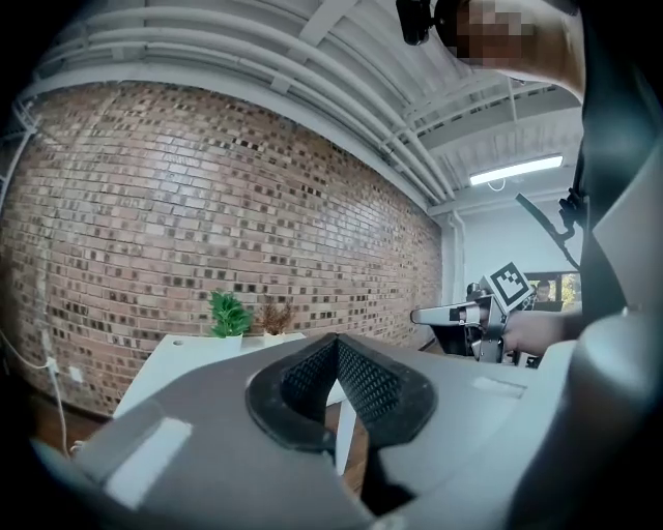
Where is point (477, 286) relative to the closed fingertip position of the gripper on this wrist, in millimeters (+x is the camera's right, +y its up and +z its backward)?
(242, 11, -106)

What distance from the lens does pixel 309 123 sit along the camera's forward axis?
1.084 m

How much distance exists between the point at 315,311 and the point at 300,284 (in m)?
0.226

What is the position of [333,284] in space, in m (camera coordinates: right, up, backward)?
(-0.007, -0.166, -1.173)

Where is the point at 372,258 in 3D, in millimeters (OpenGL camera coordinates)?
(366, 39, -1459)

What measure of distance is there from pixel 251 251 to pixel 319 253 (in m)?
0.465

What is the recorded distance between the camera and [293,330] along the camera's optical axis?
0.967 meters

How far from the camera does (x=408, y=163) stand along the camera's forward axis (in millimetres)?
1670

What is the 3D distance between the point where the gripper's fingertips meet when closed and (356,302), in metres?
1.256

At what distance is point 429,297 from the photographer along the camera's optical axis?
2.332 m

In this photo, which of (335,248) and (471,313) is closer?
(471,313)

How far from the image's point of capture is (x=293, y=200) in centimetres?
100.4

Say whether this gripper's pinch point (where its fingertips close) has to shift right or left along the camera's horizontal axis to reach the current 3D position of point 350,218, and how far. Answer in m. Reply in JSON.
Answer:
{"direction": "right", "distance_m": 0.136}

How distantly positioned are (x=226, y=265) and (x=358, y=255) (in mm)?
1008

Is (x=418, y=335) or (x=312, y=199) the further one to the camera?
(x=418, y=335)

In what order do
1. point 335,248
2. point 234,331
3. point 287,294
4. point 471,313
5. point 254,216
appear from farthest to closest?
point 335,248 > point 287,294 > point 254,216 > point 234,331 > point 471,313

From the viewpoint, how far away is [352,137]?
1.397 metres

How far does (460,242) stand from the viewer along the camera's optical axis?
240.4cm

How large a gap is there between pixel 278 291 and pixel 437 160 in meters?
2.747

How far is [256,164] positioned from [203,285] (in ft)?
2.604

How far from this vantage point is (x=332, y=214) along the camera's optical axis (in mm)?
1197

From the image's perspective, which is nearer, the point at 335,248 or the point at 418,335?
the point at 335,248

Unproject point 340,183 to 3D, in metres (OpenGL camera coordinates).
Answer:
(0.055, 0.681, -1.265)

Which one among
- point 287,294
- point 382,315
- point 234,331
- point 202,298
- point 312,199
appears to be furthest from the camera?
point 382,315

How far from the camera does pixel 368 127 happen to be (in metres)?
1.256

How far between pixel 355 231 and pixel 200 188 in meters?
1.160

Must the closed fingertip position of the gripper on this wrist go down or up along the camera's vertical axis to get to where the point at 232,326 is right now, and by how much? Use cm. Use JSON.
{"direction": "down", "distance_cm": 23.2}
